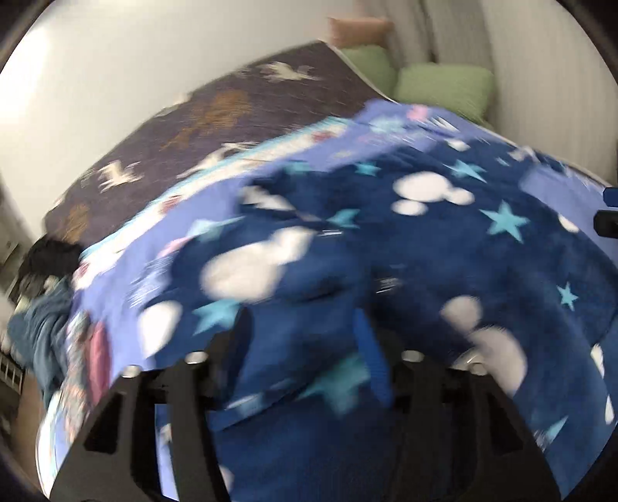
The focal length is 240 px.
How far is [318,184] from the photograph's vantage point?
0.853ft

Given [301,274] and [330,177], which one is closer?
[301,274]

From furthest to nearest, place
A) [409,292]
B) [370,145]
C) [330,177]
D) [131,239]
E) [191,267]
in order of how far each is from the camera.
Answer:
[131,239] → [370,145] → [330,177] → [191,267] → [409,292]

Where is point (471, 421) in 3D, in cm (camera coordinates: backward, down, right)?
(-4.2, 5.0, 4.9)

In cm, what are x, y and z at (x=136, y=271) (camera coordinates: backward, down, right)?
(-50.7, 5.7, -44.6)

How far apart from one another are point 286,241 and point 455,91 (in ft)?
3.547

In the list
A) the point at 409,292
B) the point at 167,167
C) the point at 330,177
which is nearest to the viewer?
the point at 409,292

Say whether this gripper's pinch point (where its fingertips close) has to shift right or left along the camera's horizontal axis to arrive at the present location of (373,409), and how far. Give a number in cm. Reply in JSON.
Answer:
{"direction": "right", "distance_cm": 4.0}

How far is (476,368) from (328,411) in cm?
9.1

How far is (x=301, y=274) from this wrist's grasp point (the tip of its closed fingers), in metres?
0.041

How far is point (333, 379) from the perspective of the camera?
5.17 inches

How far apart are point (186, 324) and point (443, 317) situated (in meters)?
0.191

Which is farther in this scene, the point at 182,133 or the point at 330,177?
the point at 182,133

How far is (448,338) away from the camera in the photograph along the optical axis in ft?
0.401

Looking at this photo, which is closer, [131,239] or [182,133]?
[131,239]

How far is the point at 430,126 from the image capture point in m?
0.446

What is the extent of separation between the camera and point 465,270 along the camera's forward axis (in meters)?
0.156

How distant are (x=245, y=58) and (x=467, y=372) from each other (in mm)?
1381

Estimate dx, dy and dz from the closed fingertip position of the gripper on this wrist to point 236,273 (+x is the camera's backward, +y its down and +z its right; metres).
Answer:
(-0.054, -0.016, -0.056)

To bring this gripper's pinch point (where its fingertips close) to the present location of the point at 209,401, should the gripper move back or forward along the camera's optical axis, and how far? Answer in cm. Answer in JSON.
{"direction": "back", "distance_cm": 7.0}

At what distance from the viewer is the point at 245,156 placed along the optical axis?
75.2cm

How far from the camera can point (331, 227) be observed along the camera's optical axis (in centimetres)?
23.2

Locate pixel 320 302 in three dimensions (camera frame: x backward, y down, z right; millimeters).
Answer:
(-153, 35, 9)

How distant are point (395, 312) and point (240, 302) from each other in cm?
11.2

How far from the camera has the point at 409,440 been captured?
39mm

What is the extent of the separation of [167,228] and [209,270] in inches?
19.74

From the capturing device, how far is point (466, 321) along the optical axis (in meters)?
0.128
